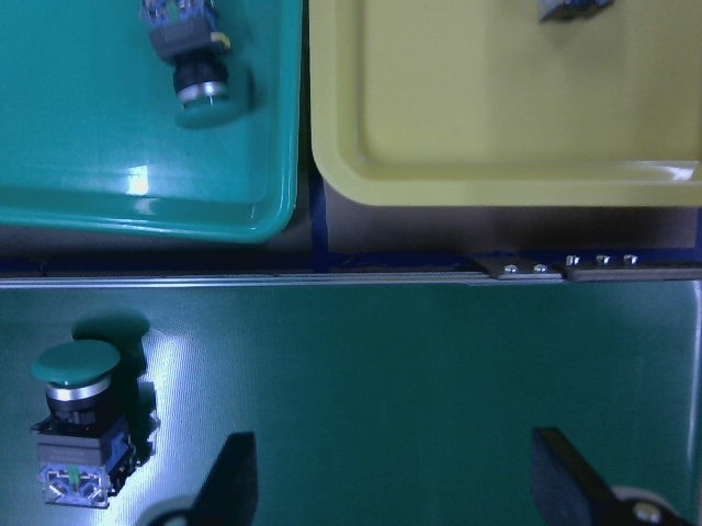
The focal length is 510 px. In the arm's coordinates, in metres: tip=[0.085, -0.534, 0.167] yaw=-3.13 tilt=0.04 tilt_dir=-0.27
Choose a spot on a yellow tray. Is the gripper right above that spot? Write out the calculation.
Yellow tray: at (450, 101)
Spot straight below the gripper: (384, 357)
Gap right in the image ≈ 0.043 m
Gap up in the image ≈ 0.137 m
Image right, in the arm's axes = (cos(yaw), sin(yaw)) = (cos(-3.13), sin(-3.13)) = (-1.000, -0.012)
Image up, in the arm's axes = (-sin(yaw), cos(yaw)) = (0.012, -1.000)
Move = gap right * image right + gap up * image up = 0.043 * (-1.000, -0.012) + 0.137 * (0.012, -1.000) = (-0.041, -0.138) m
Goal = tip + move = (0.085, -0.534) + (-0.041, -0.138) = (0.044, -0.672) m
Length of the move = sqrt((-0.041)^2 + (-0.138)^2) = 0.144 m
Lined up (within 0.02 m)? 0.144 >= 0.02, so no
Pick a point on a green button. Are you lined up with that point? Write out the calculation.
Green button: at (79, 362)
Spot straight below the gripper: (384, 357)
Gap right in the image ≈ -0.148 m
Gap up in the image ≈ 0.004 m
Image right, in the arm's axes = (cos(yaw), sin(yaw)) = (cos(-3.13), sin(-3.13)) = (-1.000, -0.012)
Image up, in the arm's axes = (-sin(yaw), cos(yaw)) = (0.012, -1.000)
Move = gap right * image right + gap up * image up = -0.148 * (-1.000, -0.012) + 0.004 * (0.012, -1.000) = (0.148, -0.002) m
Goal = tip + move = (0.085, -0.534) + (0.148, -0.002) = (0.233, -0.536) m
Length of the move = sqrt(0.148^2 + (-0.002)^2) = 0.148 m
Lined up (within 0.02 m)? 0.148 >= 0.02, so no
